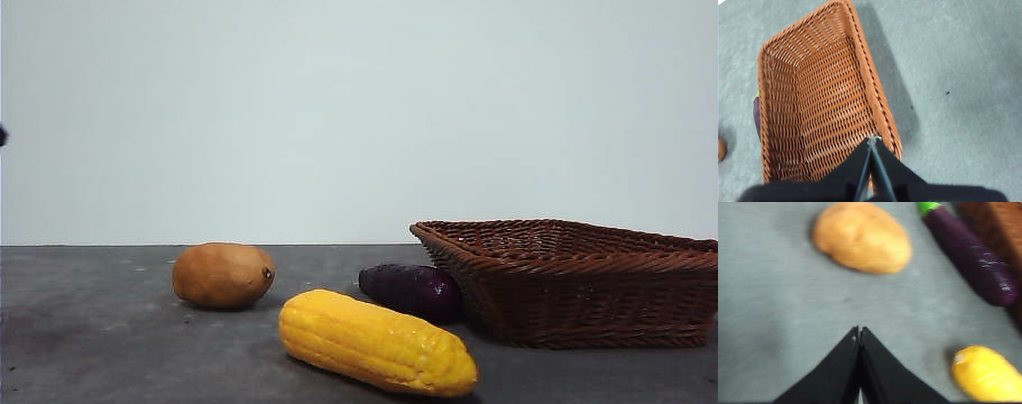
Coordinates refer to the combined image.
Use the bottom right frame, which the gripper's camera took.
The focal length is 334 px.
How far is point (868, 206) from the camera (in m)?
0.31
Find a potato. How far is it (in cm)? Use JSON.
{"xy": [863, 236], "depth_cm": 28.7}
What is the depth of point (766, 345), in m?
0.25
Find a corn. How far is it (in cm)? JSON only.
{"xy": [993, 375], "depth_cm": 29.6}
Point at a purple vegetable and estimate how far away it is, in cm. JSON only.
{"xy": [972, 254], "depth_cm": 38.0}
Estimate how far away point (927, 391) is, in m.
0.08
